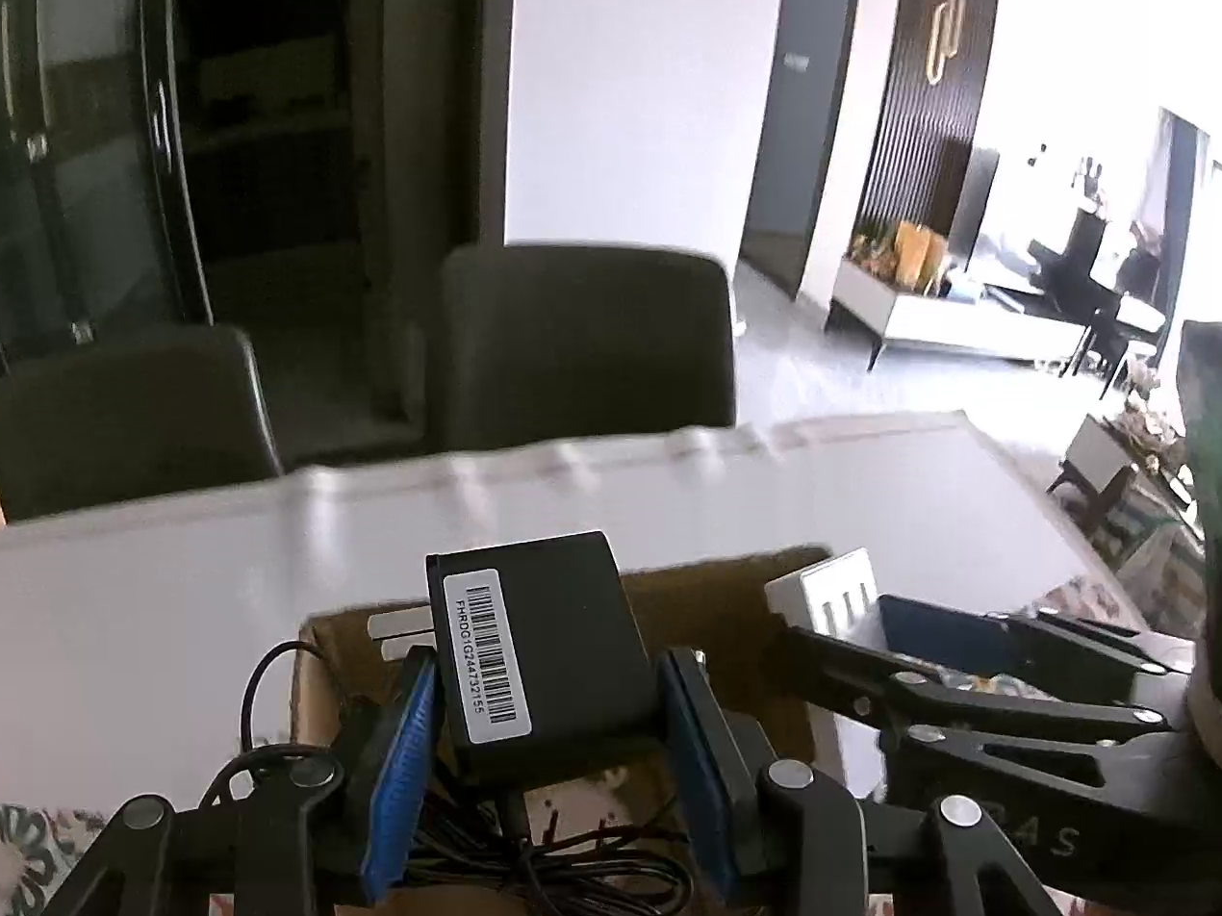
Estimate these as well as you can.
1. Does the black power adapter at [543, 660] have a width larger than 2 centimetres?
Yes.
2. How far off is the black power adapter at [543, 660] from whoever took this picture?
About 0.112 metres.
